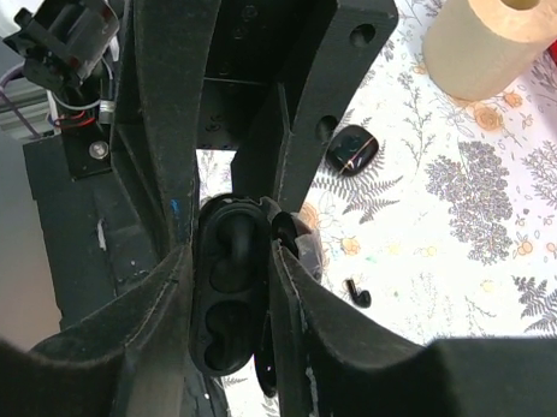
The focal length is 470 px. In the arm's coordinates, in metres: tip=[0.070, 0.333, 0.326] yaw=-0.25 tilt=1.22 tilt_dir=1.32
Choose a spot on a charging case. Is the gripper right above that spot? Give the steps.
Charging case: pixel (232, 286)
Going straight down, the gripper lands at: (230, 261)
Offset right in the picture: about 0.001 m
Offset up in the picture: about -0.007 m
Picture right, in the arm's axes = (cos(yaw), sin(yaw)) = (cos(-0.25), sin(-0.25)) = (0.969, -0.247)
Picture up, in the arm's axes = (-sin(yaw), cos(yaw)) = (0.247, 0.969)
Move = offset right * picture right + offset up * picture up = 0.001 * (0.969, -0.247) + (-0.007) * (0.247, 0.969) = (-0.001, -0.007) m
Target = tip + move = (0.070, 0.333) + (-0.001, -0.007) = (0.069, 0.326) m
Distance to move = sqrt((-0.001)^2 + (-0.007)^2) = 0.007 m
Lined up (within 0.02 m)? 0.007 < 0.02, so yes
